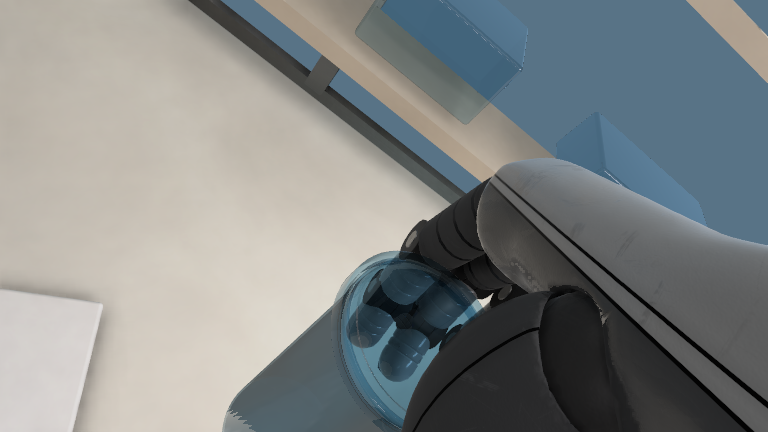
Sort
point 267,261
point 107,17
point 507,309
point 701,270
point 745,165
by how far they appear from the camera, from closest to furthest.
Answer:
point 701,270 < point 507,309 < point 267,261 < point 107,17 < point 745,165

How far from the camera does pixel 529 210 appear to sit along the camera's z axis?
13.3 centimetres

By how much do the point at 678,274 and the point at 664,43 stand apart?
104.8cm

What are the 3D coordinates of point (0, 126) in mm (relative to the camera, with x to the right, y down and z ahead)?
(-457, -107, 576)

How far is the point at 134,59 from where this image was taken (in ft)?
2.45

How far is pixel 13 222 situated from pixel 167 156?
20.8 cm

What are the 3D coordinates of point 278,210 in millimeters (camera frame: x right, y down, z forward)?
(-164, -9, 748)

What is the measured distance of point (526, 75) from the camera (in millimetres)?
1053

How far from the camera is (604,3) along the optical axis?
36.48 inches

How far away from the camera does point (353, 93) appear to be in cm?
119.6

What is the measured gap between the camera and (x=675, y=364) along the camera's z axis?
0.252 feet

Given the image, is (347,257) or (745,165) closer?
(347,257)

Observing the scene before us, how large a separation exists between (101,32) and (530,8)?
77.3 cm

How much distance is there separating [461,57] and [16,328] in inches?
36.30

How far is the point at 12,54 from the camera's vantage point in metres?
0.64

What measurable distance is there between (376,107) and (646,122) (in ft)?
2.01

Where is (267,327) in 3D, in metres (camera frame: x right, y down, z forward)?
(-0.152, 0.146, 0.631)

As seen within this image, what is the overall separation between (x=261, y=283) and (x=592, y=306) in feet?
1.99

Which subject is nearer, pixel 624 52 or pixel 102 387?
pixel 102 387

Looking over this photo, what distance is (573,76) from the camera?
1.03 metres

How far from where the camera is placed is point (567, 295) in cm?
10.6

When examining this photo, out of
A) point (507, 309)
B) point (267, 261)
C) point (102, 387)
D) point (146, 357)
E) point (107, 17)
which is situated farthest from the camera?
point (107, 17)

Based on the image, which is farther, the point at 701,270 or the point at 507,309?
the point at 507,309
